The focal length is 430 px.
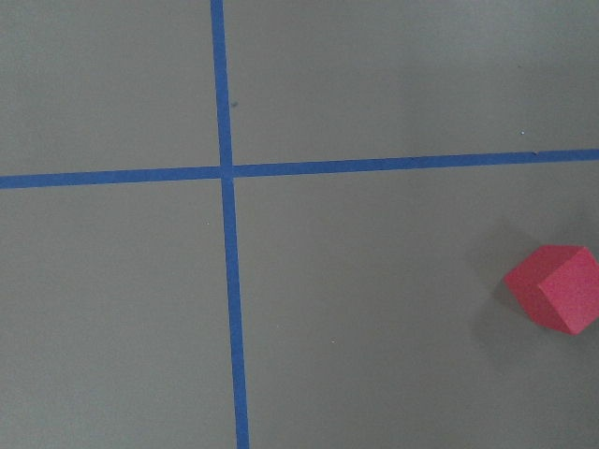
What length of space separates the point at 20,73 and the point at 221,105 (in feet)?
0.521

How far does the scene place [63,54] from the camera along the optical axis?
345mm

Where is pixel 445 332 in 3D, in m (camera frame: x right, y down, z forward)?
(0.125, 0.091, 0.372)

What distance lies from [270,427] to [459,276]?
0.204 metres

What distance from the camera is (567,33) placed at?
383mm

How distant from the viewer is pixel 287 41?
361mm

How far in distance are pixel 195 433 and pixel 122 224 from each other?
0.180 meters

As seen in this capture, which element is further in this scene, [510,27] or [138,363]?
[510,27]

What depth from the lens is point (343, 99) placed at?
0.365 meters

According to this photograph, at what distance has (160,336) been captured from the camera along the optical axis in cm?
35.1

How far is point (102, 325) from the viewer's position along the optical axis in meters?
0.347

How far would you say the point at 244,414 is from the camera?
0.357 metres

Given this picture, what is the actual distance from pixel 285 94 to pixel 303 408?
262 millimetres

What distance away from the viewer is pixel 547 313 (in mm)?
342

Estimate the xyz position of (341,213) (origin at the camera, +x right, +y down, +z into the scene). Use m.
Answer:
(0.035, -0.011, 0.364)

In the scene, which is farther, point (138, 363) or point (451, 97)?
point (451, 97)

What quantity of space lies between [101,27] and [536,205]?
0.394m

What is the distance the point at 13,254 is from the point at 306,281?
0.233m

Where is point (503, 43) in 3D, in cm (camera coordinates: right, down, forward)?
(17.7, -16.0, 37.8)

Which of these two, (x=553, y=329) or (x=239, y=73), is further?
(x=553, y=329)

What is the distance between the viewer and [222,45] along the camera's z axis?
35.6cm
